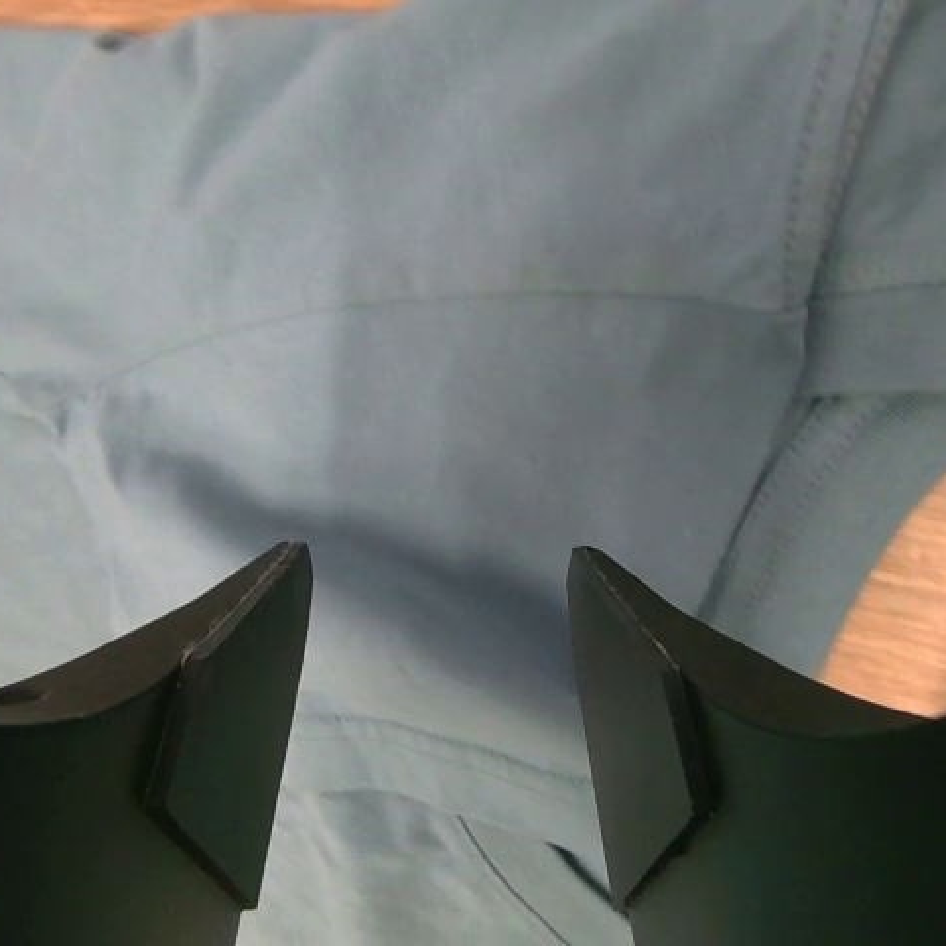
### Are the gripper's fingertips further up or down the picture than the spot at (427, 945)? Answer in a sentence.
In the picture, the gripper's fingertips appear further up.

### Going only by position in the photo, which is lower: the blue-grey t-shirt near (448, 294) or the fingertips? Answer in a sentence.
In the photo, the fingertips appear lower than the blue-grey t-shirt near (448, 294).

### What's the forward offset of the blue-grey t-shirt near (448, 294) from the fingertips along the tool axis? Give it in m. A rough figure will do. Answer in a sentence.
The gripper's remaining advance to be level with the blue-grey t-shirt is 0.07 metres.

